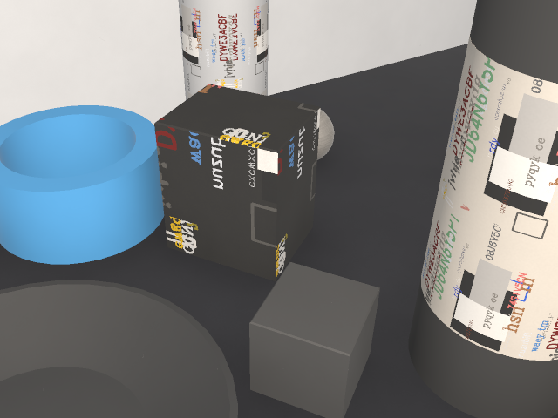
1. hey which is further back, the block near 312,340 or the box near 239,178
Farther: the box
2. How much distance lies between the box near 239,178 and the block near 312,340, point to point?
Somewhere around 9.7 cm.
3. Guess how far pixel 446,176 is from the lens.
Estimated at 23.1 cm.
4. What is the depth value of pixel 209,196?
About 31.4 cm from the camera.
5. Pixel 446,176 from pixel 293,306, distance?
Estimated: 8.1 cm.
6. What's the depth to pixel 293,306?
Maybe 25.2 cm.
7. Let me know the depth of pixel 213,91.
Depth: 33.5 cm.
